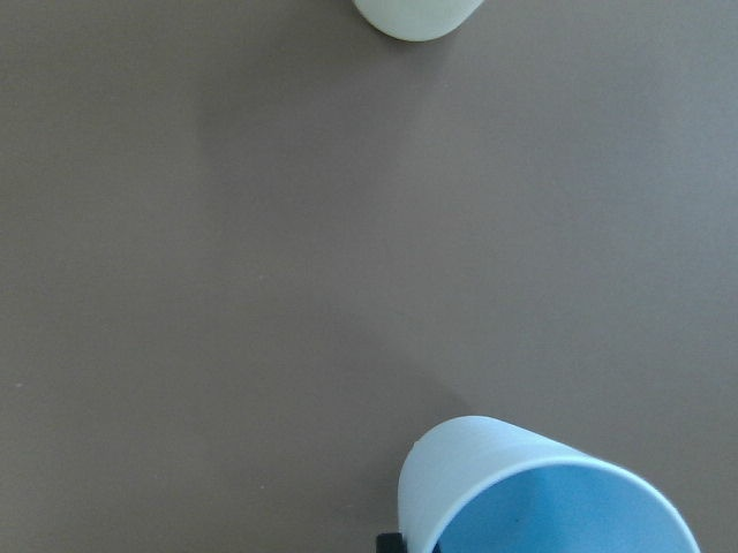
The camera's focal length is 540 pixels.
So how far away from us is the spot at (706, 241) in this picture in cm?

24.5

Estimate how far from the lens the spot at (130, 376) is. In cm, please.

20.6

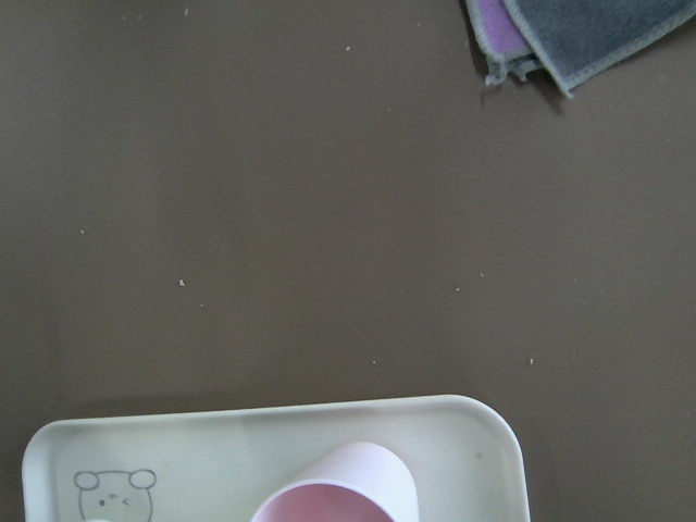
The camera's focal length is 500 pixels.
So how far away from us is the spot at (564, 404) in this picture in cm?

26.4

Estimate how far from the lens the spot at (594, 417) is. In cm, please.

26.1

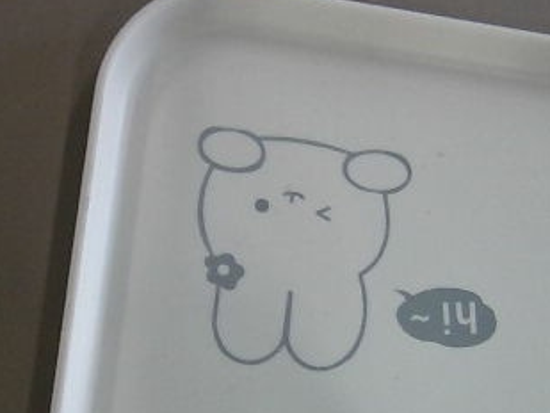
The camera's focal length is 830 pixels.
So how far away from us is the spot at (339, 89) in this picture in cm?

23.7

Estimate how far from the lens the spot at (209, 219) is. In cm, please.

22.3

